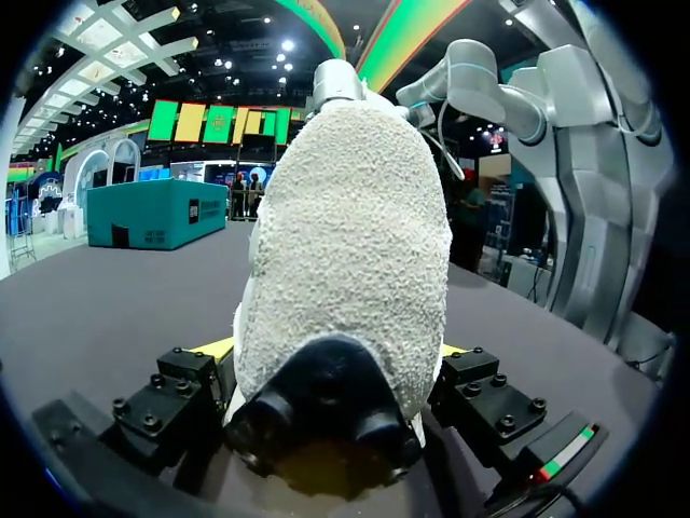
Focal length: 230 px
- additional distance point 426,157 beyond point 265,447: 2.3 centimeters.
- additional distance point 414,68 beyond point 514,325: 346.4 centimeters.
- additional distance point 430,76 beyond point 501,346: 29.0 centimeters.
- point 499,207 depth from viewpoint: 192.0 centimeters.
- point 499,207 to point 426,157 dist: 255.4 centimeters.
